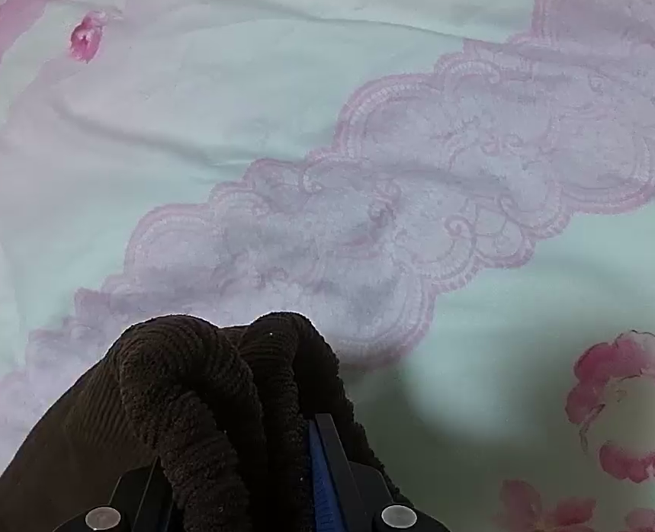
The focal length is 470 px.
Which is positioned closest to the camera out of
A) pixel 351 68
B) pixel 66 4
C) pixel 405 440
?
pixel 405 440

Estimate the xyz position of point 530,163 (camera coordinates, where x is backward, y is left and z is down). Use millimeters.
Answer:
(-214, -101, -51)

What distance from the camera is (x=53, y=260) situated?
305 millimetres

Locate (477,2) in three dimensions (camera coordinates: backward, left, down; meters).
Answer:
(-0.233, -0.093, -0.152)

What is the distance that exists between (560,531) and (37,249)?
1.275 ft

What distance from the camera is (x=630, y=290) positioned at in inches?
7.20

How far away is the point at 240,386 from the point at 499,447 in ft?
0.481

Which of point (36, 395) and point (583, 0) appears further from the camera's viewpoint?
point (36, 395)

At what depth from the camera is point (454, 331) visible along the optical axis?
8.33 inches

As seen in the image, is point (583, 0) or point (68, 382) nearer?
point (583, 0)

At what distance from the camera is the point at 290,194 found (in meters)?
0.249

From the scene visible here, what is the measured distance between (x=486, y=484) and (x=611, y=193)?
148 mm

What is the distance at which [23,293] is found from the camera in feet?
1.028

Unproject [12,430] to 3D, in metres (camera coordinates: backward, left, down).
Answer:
(-0.295, 0.246, 0.129)

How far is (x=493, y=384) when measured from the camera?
0.199 m

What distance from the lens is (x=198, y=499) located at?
0.250 feet

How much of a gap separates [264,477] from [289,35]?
0.847 ft

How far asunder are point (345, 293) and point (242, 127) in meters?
0.116

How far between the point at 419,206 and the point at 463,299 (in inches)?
1.97

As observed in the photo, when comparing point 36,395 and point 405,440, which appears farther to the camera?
point 36,395

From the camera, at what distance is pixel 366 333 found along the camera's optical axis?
226 millimetres

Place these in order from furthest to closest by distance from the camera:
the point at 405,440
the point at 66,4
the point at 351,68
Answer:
the point at 66,4, the point at 351,68, the point at 405,440

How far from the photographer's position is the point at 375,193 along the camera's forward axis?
237mm
